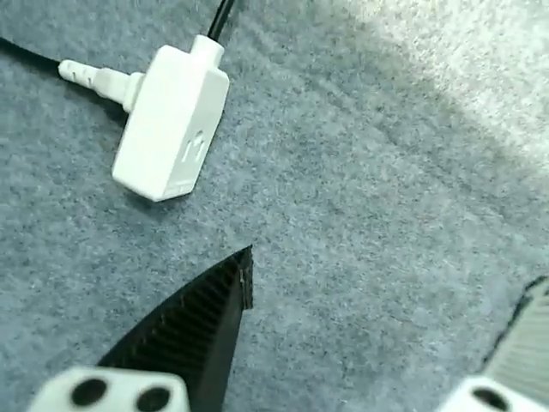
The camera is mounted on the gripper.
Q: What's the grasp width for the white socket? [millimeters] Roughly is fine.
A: 30 mm
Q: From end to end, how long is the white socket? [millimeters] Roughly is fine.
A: 56 mm
